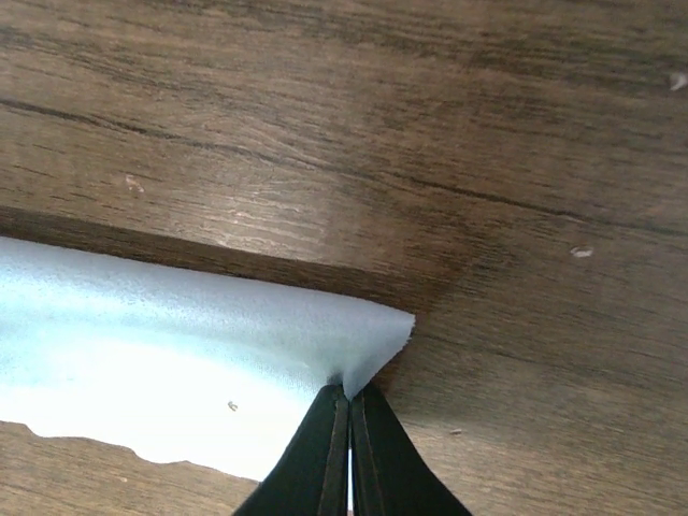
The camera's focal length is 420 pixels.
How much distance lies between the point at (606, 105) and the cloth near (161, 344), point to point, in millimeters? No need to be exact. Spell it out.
ninety-seven millimetres
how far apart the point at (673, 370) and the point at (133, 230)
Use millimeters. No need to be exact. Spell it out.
one hundred nine millimetres
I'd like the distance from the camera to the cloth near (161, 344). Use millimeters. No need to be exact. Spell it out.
ninety-six millimetres
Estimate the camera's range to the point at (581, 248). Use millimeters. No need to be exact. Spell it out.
seventy-one millimetres
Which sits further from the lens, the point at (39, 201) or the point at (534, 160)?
the point at (39, 201)
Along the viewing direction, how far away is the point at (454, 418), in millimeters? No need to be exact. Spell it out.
ninety-three millimetres
